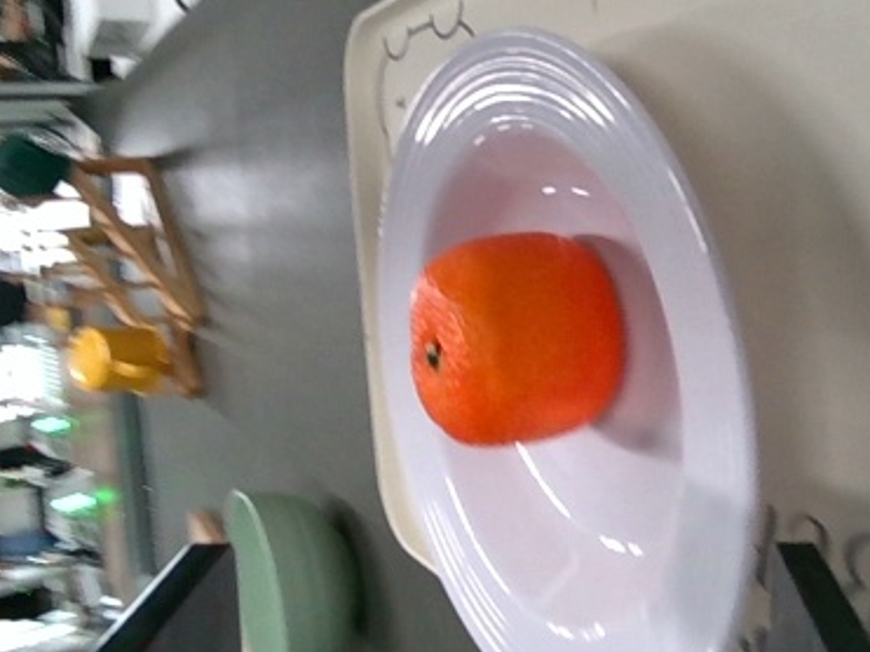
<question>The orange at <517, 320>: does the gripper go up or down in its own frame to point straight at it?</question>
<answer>up</answer>
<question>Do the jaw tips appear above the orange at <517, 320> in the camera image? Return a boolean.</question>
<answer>false</answer>
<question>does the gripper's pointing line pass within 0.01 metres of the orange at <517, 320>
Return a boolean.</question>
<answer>false</answer>
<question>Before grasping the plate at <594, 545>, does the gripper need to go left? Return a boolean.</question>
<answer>false</answer>
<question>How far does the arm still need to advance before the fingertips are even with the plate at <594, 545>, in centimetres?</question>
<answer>15.5 centimetres</answer>
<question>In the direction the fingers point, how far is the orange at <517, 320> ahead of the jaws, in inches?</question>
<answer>4.4 inches</answer>
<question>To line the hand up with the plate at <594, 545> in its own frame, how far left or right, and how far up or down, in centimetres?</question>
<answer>3.0 centimetres right, 6.3 centimetres down</answer>
